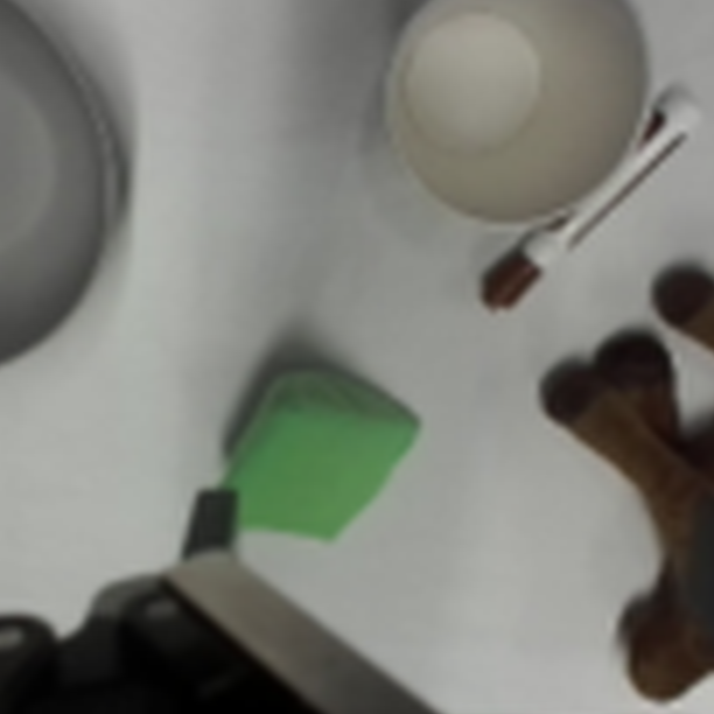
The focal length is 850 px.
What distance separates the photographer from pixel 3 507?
451 millimetres

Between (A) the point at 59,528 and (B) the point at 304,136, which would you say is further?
(A) the point at 59,528

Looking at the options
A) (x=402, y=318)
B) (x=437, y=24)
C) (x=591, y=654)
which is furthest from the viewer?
(x=591, y=654)

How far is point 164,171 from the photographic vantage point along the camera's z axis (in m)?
0.40

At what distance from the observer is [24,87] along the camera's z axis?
0.38m

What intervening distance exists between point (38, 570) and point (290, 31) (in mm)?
317

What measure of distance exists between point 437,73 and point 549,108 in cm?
5.2

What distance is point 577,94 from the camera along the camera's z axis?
0.37 metres

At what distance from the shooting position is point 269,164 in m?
0.40

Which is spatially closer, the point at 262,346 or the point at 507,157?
the point at 507,157

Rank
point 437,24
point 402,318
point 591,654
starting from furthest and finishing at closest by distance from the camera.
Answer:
point 591,654 > point 402,318 > point 437,24

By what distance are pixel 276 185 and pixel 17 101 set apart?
0.408 ft

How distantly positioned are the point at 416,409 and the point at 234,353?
99 mm

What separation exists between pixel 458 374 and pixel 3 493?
254mm

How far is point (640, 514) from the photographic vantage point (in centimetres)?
46.8

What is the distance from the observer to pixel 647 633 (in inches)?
17.91

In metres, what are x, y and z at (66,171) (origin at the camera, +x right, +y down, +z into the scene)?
(-0.137, -0.087, 0.393)

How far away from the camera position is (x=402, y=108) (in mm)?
377

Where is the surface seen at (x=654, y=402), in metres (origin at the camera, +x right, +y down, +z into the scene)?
(0.144, 0.023, 0.425)

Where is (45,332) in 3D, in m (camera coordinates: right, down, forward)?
(-0.136, -0.011, 0.360)

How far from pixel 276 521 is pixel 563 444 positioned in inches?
6.21

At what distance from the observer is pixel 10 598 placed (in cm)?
46.9

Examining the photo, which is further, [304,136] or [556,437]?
[556,437]
